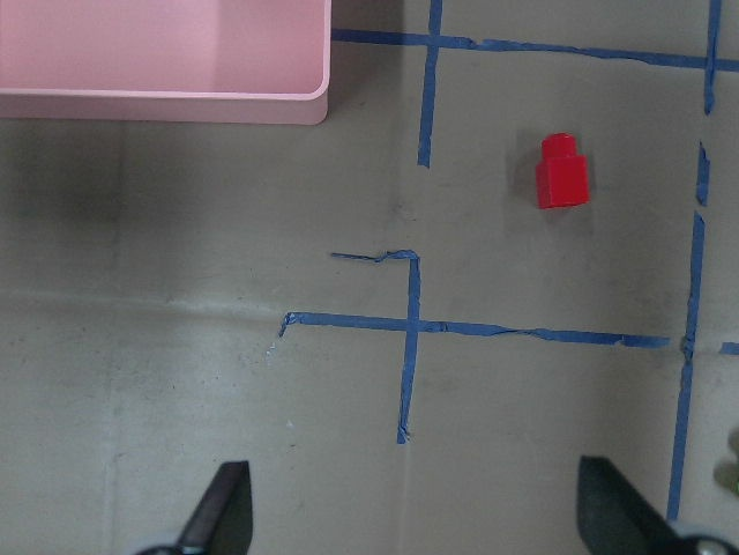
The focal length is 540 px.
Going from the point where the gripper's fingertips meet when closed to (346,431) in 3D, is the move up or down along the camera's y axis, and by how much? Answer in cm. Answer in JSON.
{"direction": "down", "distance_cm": 7.4}

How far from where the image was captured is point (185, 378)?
0.457 m

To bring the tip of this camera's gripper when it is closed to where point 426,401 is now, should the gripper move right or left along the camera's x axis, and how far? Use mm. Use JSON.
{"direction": "right", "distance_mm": 35}

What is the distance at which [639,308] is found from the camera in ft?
1.502

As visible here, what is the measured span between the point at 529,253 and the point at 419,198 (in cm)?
10.4

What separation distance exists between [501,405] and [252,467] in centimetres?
22.0

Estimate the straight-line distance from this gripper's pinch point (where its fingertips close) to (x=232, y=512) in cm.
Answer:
5.6

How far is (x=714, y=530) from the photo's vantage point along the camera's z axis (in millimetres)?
464

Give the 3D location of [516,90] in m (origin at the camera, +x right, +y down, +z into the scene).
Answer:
(0.122, -0.157, 0.451)

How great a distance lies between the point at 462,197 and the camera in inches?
17.86

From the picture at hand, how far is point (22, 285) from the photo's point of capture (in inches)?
17.83

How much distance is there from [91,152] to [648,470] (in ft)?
1.790

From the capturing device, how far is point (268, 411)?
0.458 meters

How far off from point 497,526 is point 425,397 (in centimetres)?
12.9

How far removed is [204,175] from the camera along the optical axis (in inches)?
17.76

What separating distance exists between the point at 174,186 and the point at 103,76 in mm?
108

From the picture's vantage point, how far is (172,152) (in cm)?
45.0

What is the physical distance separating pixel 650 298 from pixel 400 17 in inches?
12.51

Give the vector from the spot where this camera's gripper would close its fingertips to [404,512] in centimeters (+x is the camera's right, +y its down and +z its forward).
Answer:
(1.6, 14.4, 30.1)

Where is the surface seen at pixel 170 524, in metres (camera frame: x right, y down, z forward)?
(-0.173, 0.212, 0.461)

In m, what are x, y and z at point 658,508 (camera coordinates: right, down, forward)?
(0.249, 0.200, 0.463)

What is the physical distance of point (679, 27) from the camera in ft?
1.477
